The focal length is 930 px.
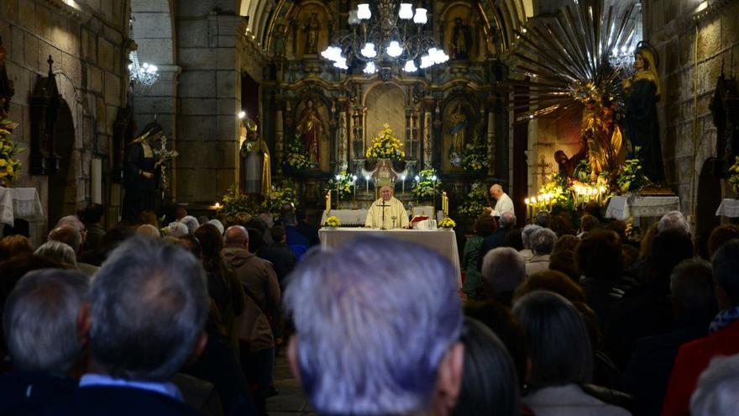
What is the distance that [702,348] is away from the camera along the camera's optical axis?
2902 mm

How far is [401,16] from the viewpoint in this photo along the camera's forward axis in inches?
587

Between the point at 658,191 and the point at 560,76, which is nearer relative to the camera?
the point at 658,191

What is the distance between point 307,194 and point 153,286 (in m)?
19.6

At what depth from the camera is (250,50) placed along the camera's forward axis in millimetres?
19047

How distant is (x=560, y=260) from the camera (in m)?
5.23

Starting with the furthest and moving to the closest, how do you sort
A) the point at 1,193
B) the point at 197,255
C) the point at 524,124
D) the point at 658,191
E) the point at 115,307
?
the point at 524,124
the point at 658,191
the point at 1,193
the point at 197,255
the point at 115,307

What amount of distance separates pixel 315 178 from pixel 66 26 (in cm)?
1128

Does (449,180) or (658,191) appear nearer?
(658,191)

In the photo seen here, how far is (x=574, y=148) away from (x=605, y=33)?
146 inches

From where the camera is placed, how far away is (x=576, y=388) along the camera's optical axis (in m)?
2.64

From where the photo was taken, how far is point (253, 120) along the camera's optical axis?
62.8ft

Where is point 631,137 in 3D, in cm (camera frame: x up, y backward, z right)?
(88, -1153, 327)

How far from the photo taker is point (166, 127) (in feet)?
53.2

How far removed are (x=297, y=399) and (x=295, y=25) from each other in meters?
16.0

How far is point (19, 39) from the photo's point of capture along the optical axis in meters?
9.40

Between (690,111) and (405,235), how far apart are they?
12.3 feet

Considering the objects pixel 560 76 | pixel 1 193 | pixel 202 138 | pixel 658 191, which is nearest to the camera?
pixel 1 193

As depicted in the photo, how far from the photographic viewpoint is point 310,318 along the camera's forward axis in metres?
1.40

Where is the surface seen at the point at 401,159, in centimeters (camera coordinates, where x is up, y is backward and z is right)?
(112, -2138, 75)

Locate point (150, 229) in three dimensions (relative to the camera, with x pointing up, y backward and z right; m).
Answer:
(-0.14, -6.39, -1.51)

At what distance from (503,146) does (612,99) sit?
9.15m

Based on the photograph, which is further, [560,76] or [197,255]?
[560,76]
